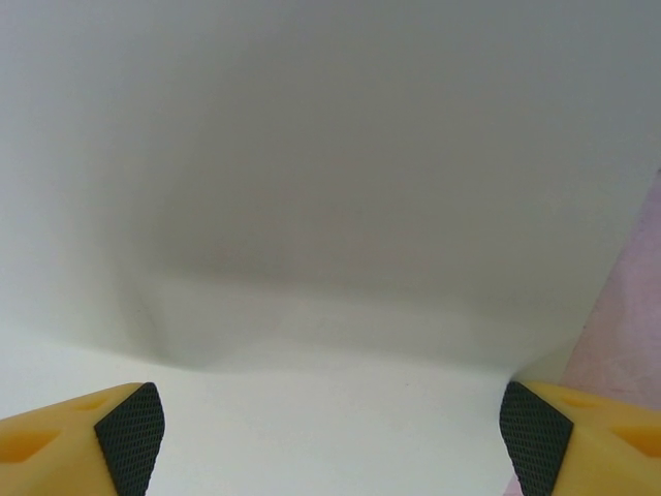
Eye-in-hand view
Tell me the distance between the camera and the surface at (x=329, y=100). [m]
0.070 meters
If I'm looking through this camera, how far away is the surface at (x=520, y=291)? [m]
0.081 meters
What's the range from the camera to the surface at (x=56, y=19)? [m]
0.072 meters
how far away is the surface at (x=490, y=260) from the surface at (x=521, y=299)
[m]
0.011 meters
Give the depth of the surface at (x=367, y=71) relative to the camera. [m]
0.068 meters
How much distance separates the camera from the surface at (x=280, y=210)? [m]
0.081 meters
Please determine how far apart the surface at (x=367, y=71) and the surface at (x=329, y=100) are. [m]
0.008 meters
Does the surface at (x=490, y=260) fall at a range of less than 0.031 meters from the camera? Write 1 for yes and 0 for no.
0
